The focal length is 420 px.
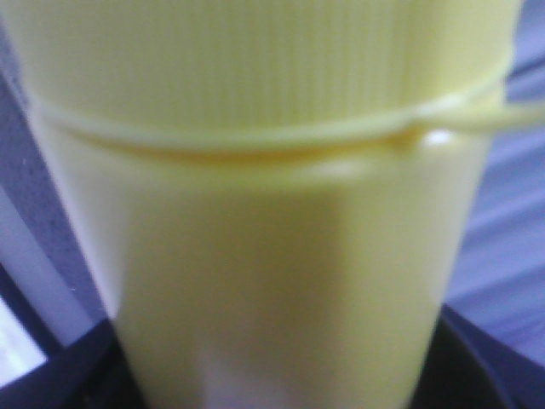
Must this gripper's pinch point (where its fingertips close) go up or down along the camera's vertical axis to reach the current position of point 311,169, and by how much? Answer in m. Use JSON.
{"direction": "up", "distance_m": 0.038}

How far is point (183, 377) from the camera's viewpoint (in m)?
0.069

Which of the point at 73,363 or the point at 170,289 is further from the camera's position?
the point at 170,289

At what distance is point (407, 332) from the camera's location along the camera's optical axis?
0.277 feet

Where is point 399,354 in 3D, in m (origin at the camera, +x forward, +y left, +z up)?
(0.081, -0.025, -0.031)

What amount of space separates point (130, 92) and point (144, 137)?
0.035ft

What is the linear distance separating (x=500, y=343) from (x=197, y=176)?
0.079m

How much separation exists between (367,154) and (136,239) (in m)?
0.066

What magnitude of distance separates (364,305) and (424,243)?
0.157 m

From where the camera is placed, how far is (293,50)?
93 mm

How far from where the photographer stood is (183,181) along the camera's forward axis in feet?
0.310

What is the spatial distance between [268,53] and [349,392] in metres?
0.068

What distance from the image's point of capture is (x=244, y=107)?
0.318 ft

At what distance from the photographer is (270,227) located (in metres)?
0.093

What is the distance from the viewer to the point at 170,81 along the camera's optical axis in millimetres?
93

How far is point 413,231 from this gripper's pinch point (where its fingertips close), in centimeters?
11.3

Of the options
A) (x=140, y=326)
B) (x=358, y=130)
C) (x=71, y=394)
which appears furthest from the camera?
(x=358, y=130)

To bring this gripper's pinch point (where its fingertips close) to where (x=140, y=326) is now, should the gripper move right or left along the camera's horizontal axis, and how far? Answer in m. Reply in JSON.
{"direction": "left", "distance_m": 0.031}

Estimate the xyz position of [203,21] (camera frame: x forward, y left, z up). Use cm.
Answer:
(8.6, 1.4, 3.5)

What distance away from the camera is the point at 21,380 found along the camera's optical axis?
0.078 metres

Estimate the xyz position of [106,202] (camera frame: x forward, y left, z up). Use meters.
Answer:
(0.102, 0.040, -0.002)

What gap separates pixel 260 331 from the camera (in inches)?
3.77

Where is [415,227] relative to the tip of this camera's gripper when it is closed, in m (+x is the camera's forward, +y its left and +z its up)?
(0.102, -0.073, 0.015)

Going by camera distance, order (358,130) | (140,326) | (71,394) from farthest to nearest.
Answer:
(358,130), (140,326), (71,394)

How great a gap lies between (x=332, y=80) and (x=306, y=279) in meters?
0.048

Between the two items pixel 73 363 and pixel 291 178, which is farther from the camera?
pixel 291 178

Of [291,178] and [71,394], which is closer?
[71,394]
